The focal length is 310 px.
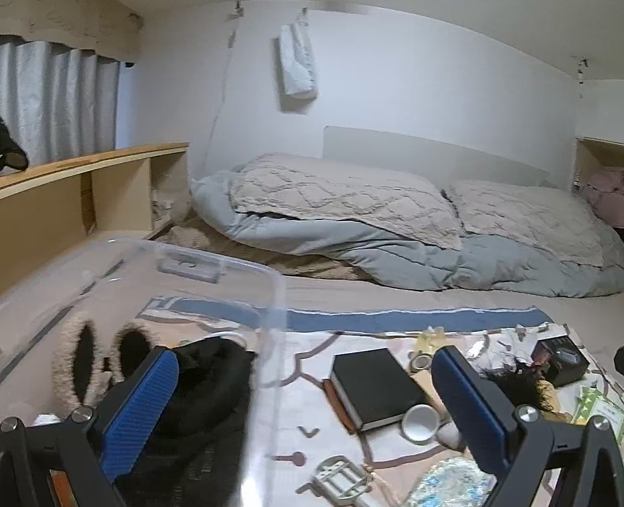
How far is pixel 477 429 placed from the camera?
0.228ft

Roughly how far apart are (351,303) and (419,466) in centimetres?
43.9

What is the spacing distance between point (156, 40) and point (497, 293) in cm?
161.4

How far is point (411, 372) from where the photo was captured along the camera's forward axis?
434mm

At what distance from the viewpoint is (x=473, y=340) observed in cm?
52.2

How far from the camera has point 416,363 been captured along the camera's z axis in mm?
439

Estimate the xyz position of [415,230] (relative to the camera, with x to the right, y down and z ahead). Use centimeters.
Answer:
(29.1, -6.5, 82.1)

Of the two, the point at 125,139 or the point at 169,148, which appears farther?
the point at 125,139

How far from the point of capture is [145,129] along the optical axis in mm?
1105

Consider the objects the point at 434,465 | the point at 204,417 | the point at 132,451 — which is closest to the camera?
the point at 132,451

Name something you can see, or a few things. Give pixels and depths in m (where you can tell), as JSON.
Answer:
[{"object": "wooden shelf", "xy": [42, 176]}, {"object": "black book", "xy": [375, 387], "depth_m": 0.374}, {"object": "clear plastic bin", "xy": [273, 290]}, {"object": "rumpled grey duvet", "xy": [412, 259], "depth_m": 0.798}]

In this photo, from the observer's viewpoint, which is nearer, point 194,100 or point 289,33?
point 289,33

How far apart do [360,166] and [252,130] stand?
0.454m

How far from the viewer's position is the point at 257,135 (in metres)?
1.145

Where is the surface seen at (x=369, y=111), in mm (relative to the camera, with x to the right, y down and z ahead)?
(234, -571, 1119)

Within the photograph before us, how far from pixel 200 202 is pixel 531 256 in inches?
40.42

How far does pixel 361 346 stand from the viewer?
50.6cm

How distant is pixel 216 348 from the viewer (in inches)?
12.17
